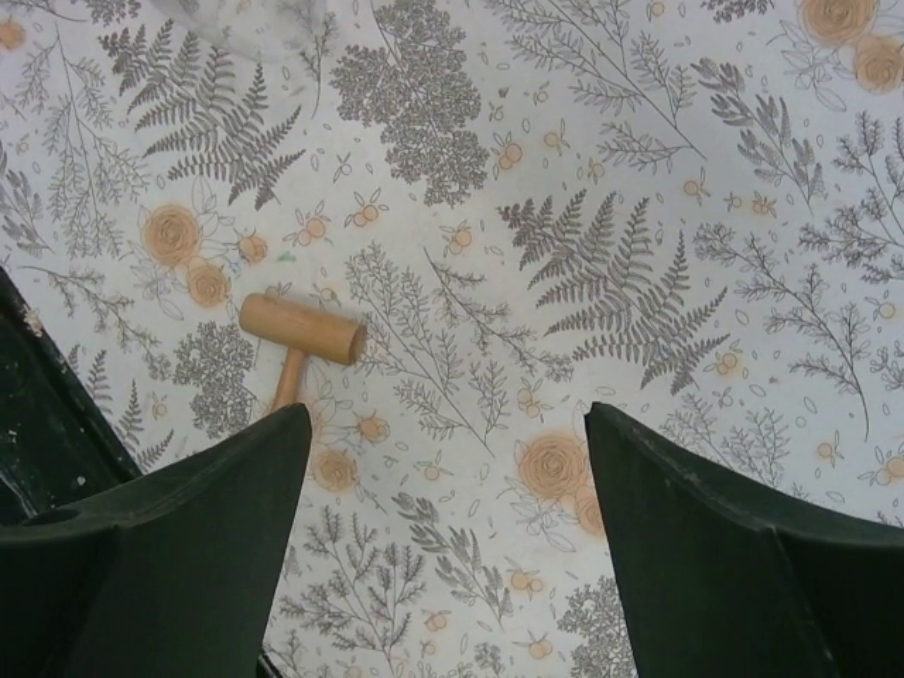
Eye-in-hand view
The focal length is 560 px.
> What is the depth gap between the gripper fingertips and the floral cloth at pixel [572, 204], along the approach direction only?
0.202 m ahead.
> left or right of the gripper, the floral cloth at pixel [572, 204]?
Right!
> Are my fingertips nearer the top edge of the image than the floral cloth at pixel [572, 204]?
No.
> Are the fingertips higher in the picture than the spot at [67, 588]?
Yes.
